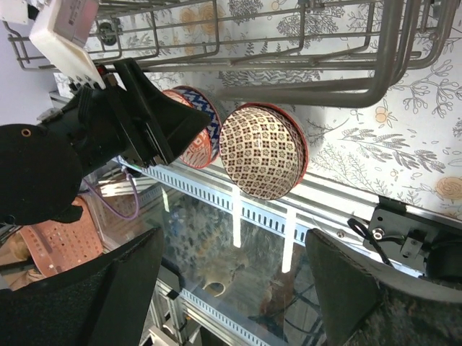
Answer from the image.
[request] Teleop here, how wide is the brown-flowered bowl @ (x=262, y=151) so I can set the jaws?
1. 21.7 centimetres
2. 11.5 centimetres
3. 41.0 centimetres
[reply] 2. 11.5 centimetres
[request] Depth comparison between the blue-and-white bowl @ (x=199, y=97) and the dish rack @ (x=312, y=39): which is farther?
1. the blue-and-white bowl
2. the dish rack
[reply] 1. the blue-and-white bowl
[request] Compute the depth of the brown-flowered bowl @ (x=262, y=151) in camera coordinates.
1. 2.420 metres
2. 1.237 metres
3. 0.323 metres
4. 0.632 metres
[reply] 3. 0.323 metres
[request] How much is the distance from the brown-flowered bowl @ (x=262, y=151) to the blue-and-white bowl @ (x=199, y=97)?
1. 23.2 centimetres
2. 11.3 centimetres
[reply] 2. 11.3 centimetres
